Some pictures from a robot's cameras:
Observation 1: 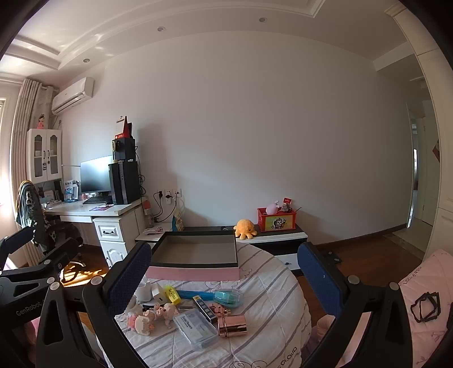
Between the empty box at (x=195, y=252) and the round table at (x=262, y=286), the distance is 1.0 ft.
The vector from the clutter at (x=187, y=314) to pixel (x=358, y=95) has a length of 8.5 ft.
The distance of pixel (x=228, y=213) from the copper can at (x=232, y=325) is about 4.8 ft.
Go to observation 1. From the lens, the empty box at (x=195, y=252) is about 2.0 ft away.
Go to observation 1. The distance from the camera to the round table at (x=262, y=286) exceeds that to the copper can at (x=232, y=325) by 0.5 ft.
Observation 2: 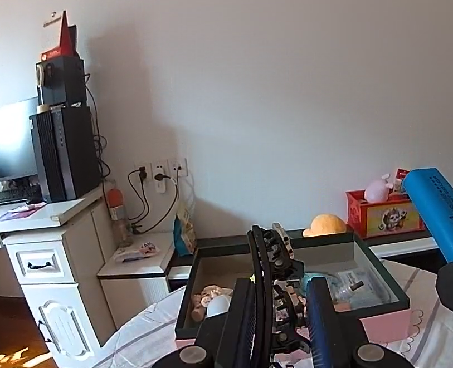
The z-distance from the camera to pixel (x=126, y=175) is 5.3 ft.
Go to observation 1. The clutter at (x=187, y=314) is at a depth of 1.0 ft.
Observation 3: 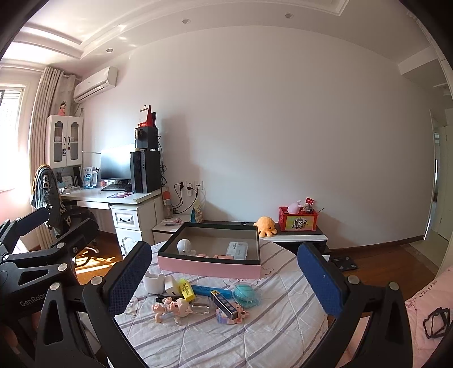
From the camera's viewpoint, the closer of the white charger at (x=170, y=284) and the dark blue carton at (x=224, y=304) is the dark blue carton.
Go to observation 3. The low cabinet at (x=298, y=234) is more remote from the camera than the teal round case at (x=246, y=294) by 3.4 ft.
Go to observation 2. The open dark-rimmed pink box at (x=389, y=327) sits 1.2 ft from the camera.
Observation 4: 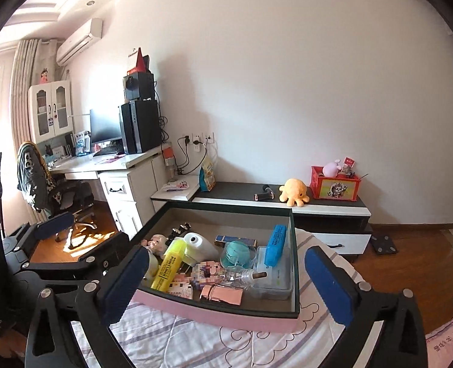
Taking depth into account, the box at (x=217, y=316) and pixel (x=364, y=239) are 4.1 ft apart.
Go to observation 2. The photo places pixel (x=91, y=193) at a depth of 4.6 ft.
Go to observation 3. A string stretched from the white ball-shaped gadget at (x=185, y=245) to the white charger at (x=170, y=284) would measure 0.5 ft.
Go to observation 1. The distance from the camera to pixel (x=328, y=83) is 4.8 ft.
